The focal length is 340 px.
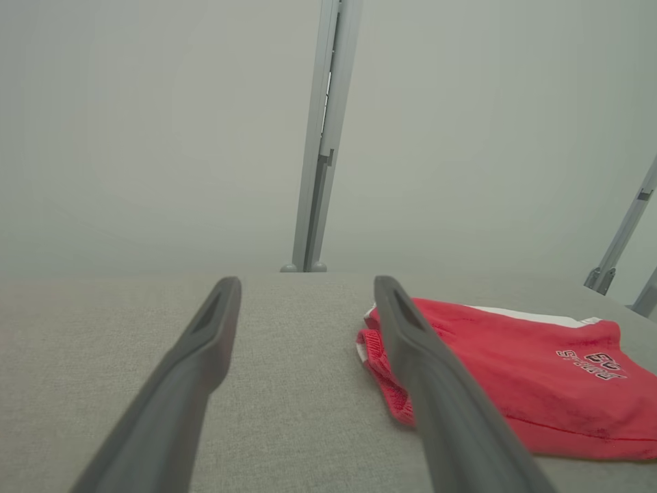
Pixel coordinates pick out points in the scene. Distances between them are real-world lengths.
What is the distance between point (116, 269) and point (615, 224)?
4.497ft

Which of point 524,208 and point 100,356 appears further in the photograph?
point 524,208

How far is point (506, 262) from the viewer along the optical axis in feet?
3.189

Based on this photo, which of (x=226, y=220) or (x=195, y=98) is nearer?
(x=195, y=98)

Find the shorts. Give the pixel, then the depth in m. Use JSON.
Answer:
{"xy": [526, 384], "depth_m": 0.248}

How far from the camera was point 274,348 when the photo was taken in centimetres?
29.9

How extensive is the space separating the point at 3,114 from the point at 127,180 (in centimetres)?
20.0

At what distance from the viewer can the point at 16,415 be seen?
0.653 feet

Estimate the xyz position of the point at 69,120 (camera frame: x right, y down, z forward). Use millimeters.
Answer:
(-425, -207, 530)

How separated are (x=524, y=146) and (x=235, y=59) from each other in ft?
2.233

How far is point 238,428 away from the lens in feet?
0.720

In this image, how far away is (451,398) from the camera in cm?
6.5

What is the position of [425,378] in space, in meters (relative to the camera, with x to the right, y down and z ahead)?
(0.020, 0.028, 0.070)

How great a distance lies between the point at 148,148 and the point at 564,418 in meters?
0.668

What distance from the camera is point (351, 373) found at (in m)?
0.283

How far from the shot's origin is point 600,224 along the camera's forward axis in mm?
1027

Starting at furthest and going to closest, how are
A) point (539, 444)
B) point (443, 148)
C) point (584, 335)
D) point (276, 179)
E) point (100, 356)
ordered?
point (443, 148), point (276, 179), point (584, 335), point (100, 356), point (539, 444)

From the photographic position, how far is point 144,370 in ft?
0.824
